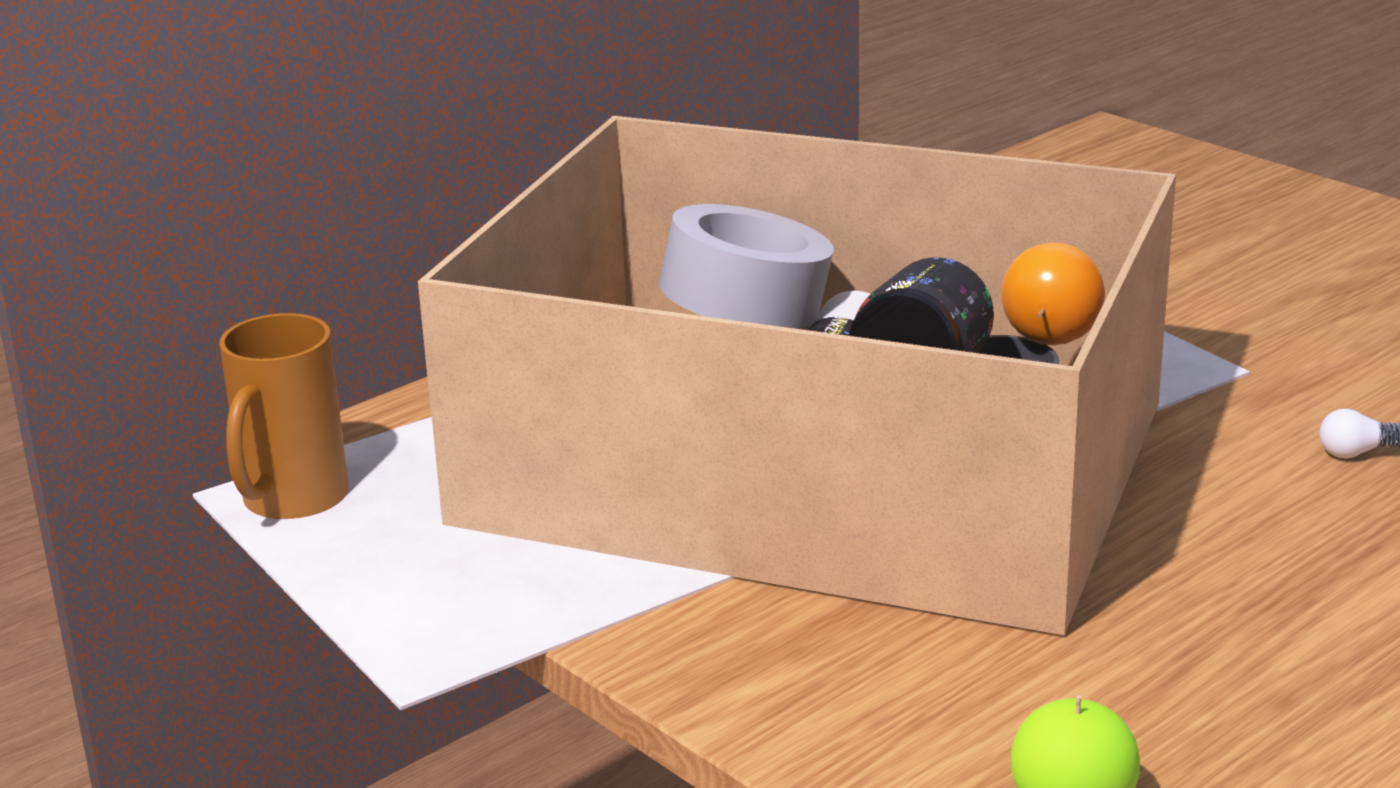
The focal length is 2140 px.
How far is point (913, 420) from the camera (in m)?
1.204
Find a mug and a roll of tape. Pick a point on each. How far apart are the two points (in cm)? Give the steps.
Mug: at (283, 416), depth: about 134.3 cm
Roll of tape: at (742, 272), depth: about 140.0 cm
Gap in the image plane: about 30.3 cm
Depth gap = 140.0 - 134.3 = 5.7 cm
Distance = sqrt(gap in the image plane^2 + depth gap^2) = sqrt(30.3^2 + 5.7^2) = 30.8 cm
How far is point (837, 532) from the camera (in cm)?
125.7
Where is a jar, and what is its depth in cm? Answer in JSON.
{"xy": [929, 308], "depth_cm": 124.6}
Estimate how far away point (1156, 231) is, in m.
1.353
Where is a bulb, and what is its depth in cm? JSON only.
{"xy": [1356, 433], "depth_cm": 138.9}
